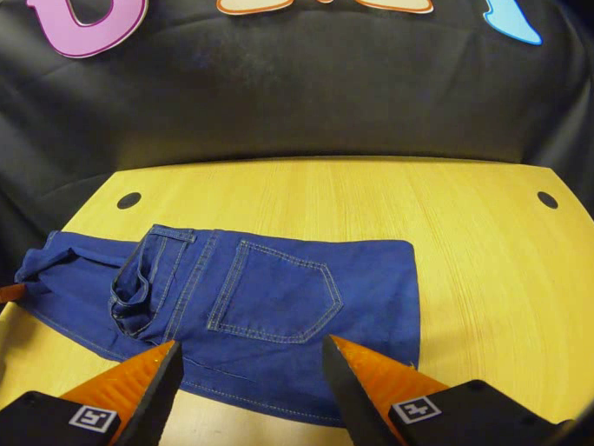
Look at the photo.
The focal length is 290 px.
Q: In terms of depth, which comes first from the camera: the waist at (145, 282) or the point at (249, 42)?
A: waist at (145, 282)
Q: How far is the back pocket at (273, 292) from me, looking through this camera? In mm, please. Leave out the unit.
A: 288
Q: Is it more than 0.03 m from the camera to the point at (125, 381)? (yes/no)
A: yes
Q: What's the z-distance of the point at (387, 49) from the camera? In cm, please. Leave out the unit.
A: 35.8
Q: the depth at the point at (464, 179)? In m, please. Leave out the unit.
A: 0.472
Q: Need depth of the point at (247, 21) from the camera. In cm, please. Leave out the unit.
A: 32.8
